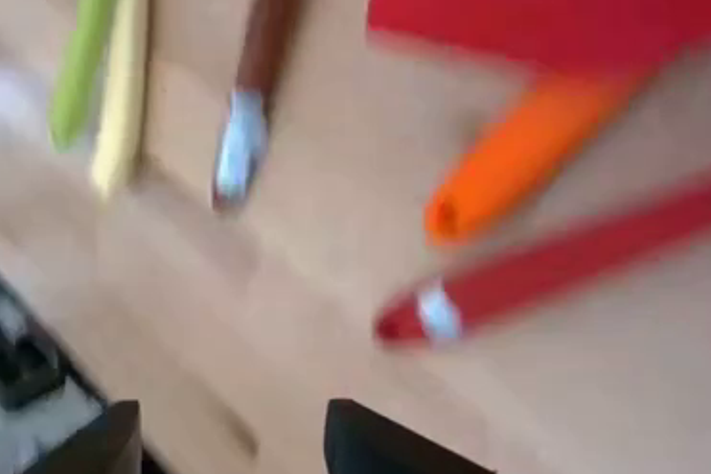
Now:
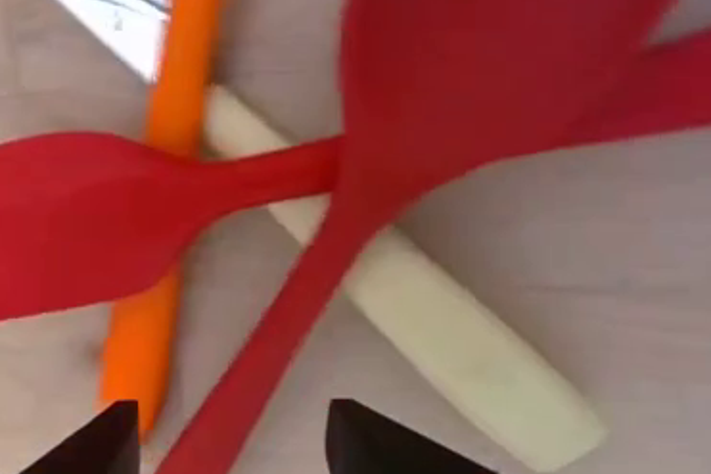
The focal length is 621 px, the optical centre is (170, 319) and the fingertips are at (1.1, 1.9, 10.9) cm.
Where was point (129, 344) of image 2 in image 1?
[508, 147]
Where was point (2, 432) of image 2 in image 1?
[328, 156]
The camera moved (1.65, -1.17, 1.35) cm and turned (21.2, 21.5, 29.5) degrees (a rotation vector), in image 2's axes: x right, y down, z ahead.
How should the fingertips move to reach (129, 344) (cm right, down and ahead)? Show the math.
Match in image 1: (508, 147)
Lens distortion: small
Corrected for the turn = (508, 147) rotated by (-21.2, -21.5, -29.5) degrees = (191, 312)
Disparity in x = 191 - 129 = 62 px
Pixels from centre = 191 - 170 = 21 px
Depth = (focal length × move right - pixels from centre × move ahead) / disparity = (621 × 1.65 - 21 × 1.35) / 62 = (1024.65 - 28.35) / 62 = 996.3 / 62 = 16.1 cm
Right of the camera = (x - centre x) × depth / focal length = (129 - 170) × 16.1 / 621 = -1.1 cm
Down from the camera = (y - centre y) × depth / focal length = (344 - 319) × 16.1 / 621 = 0.6 cm
Offset = (right, down, depth) - fingertips = (-1.1, 0.6, 16.1) - (1.1, 1.9, 10.9) = (-2.2, -1.3, 5.2) cm
Between the fingers? no
